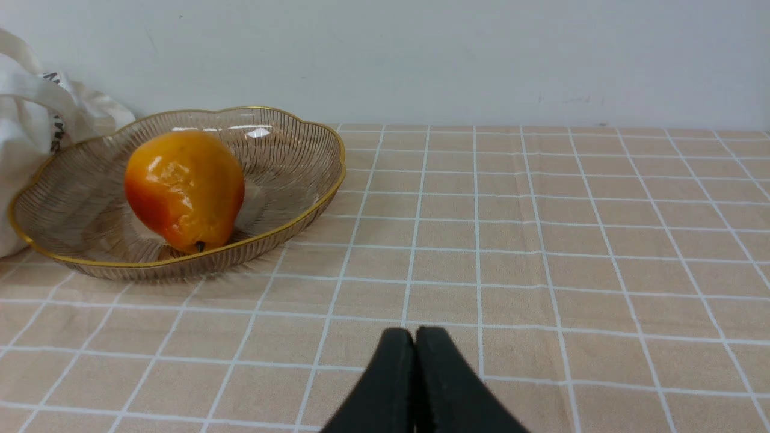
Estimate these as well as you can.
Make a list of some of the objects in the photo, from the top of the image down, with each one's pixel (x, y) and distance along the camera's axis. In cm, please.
1. white cloth bag: [43, 112], 42.6 cm
2. orange fruit: [187, 187], 36.3 cm
3. glass bowl: [75, 212], 42.7 cm

